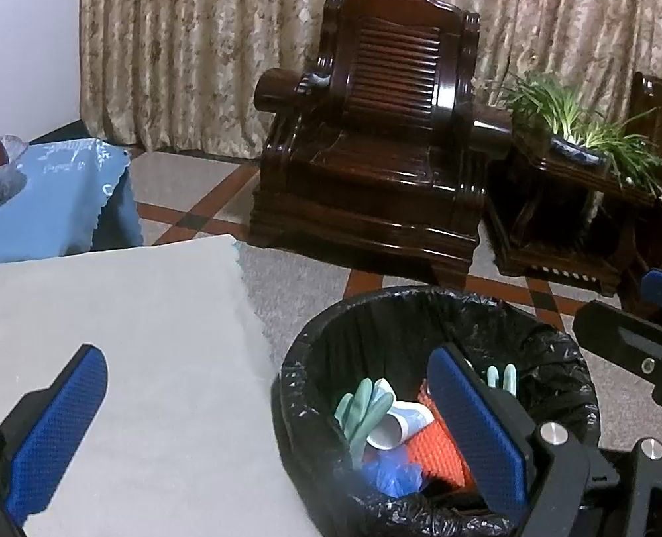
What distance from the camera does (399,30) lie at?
61.97 inches

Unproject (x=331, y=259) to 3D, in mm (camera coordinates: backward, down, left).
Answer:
(-1491, -31, 0)

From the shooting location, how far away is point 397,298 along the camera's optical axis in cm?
50.3

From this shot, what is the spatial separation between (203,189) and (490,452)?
191.8 cm

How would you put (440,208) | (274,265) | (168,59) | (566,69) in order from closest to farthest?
(440,208) → (274,265) → (566,69) → (168,59)

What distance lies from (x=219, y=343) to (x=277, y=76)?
104.9cm

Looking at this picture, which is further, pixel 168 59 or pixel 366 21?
pixel 168 59

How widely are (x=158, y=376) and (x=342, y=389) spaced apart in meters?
0.207

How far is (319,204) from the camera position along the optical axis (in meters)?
1.363

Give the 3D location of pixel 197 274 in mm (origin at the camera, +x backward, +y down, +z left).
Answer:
(-525, 9, 177)

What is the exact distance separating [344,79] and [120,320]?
1565 mm

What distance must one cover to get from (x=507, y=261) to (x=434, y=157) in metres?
0.509

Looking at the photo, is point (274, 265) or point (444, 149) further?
point (444, 149)

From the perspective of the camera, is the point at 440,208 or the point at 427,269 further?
the point at 427,269

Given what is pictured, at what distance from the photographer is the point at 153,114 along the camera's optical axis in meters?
2.110

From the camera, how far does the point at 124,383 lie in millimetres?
360

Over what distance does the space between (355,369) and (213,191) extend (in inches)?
60.63

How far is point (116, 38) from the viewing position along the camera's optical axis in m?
1.881

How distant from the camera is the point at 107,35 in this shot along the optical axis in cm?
188.2

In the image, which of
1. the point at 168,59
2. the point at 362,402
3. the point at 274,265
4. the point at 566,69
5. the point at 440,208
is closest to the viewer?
the point at 362,402

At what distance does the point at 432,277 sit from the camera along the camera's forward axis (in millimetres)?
1462

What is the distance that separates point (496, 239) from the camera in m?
1.714

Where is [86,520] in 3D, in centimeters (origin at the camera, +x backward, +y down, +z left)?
(-23.7, 20.9, 18.4)
